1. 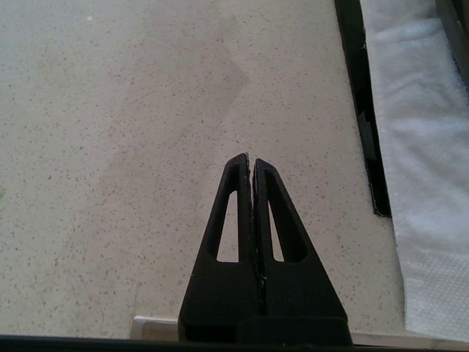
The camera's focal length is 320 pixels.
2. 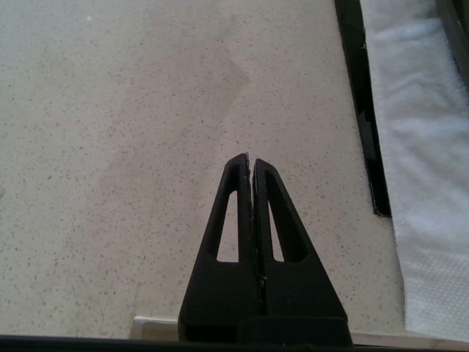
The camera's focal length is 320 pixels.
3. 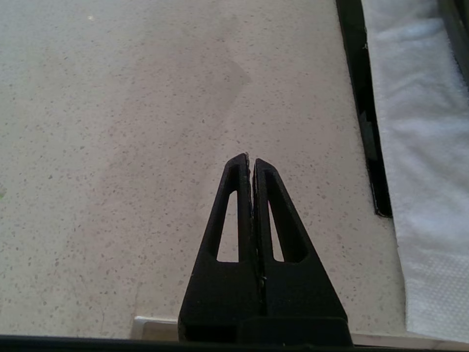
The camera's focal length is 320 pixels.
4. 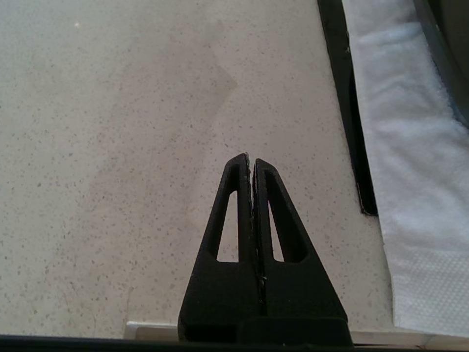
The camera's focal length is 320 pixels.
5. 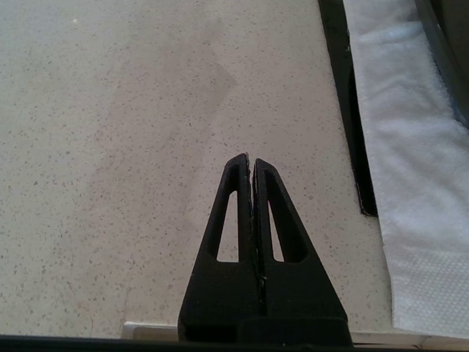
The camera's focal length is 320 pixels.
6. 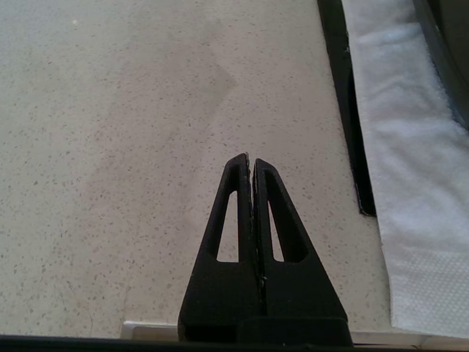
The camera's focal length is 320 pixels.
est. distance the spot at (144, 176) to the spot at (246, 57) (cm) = 19.0
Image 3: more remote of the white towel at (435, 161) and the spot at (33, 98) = spot at (33, 98)
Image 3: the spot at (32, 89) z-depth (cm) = 36.3
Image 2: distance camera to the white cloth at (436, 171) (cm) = 30.4
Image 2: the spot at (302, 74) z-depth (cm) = 36.6
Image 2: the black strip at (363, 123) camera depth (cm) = 33.6
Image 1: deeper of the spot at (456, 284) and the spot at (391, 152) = spot at (391, 152)
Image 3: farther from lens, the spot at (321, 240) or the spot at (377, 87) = spot at (377, 87)
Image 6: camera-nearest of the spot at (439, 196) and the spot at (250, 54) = spot at (439, 196)
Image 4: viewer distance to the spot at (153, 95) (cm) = 36.2
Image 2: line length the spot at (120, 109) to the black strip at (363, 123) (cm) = 26.0
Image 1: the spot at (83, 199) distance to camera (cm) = 30.4
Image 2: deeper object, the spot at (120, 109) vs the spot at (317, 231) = spot at (120, 109)
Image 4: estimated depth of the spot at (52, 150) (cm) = 32.9
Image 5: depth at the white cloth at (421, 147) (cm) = 31.9
